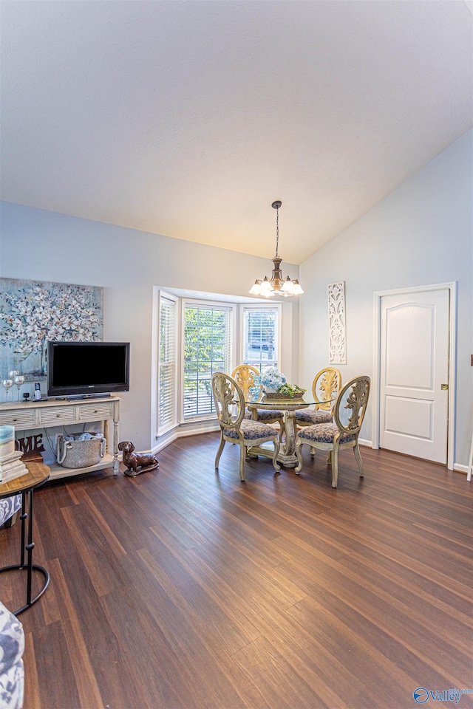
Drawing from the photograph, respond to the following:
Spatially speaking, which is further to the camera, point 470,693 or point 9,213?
point 9,213

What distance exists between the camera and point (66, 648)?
5.00 feet

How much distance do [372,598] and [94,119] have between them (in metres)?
3.77

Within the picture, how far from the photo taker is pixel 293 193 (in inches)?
158

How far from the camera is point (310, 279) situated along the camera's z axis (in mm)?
5602

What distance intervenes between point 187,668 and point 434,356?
3870 millimetres

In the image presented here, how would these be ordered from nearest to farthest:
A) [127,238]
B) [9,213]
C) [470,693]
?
[470,693] < [9,213] < [127,238]

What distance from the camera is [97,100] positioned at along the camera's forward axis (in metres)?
2.55

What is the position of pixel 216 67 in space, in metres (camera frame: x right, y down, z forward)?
(-0.15, -2.09, 2.48)

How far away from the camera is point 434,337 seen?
4031 mm

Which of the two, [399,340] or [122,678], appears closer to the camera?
[122,678]

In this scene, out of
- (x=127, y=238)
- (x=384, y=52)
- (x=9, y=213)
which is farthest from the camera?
(x=127, y=238)

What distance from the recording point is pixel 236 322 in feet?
18.7

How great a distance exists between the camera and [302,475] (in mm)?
3680

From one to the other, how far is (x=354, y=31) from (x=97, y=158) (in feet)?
7.39

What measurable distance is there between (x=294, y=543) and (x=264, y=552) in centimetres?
24

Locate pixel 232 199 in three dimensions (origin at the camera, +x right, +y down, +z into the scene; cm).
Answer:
(-5, -180, 395)

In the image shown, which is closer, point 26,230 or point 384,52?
point 384,52

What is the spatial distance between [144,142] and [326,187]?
2139 mm

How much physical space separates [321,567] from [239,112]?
3471 mm

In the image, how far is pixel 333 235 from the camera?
513cm

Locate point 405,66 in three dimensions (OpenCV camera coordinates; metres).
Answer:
(1.38, -2.36, 2.78)

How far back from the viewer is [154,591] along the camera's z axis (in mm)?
1878
